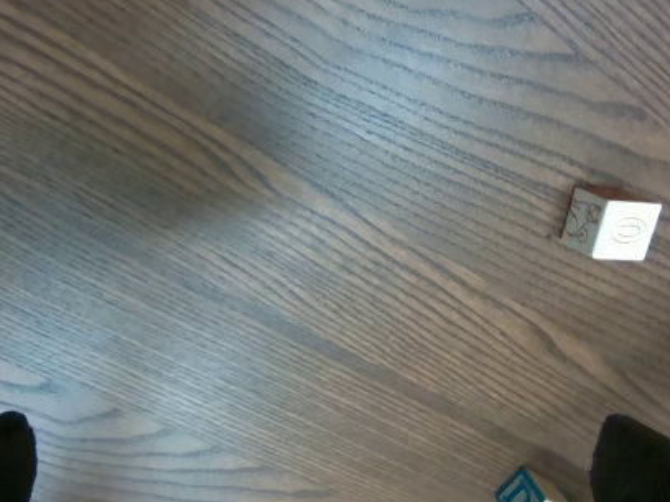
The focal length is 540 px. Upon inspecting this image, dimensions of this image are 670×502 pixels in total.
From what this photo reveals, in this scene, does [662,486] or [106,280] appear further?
[106,280]

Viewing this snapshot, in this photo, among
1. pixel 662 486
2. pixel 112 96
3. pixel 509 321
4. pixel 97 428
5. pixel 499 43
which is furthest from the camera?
pixel 509 321

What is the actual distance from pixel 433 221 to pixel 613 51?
0.12m

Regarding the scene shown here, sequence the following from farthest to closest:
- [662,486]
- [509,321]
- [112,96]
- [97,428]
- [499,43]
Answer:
1. [509,321]
2. [97,428]
3. [499,43]
4. [112,96]
5. [662,486]

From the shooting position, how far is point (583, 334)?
0.33 metres

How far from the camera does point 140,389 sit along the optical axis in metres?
0.28

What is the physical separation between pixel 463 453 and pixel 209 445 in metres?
0.16

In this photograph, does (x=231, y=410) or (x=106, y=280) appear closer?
(x=106, y=280)

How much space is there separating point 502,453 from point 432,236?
6.48 inches

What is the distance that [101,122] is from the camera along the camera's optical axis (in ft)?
0.77

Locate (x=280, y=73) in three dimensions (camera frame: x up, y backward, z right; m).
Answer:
(0.081, -0.243, -0.025)

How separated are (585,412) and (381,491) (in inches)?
5.58

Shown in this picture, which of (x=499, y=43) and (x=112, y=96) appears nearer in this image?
(x=112, y=96)

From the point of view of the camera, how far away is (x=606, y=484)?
0.09 meters

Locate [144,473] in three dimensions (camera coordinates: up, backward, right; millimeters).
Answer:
(-130, -305, -112)

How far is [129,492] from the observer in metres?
0.31

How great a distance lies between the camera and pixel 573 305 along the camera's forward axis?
321 millimetres

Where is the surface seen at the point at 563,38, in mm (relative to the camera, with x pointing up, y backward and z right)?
(103, -264, 110)

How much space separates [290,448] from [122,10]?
0.25 meters

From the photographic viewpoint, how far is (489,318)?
1.026 feet

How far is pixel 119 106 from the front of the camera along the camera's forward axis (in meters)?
0.23

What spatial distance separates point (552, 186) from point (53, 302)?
265 mm

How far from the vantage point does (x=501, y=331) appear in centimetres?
31.8
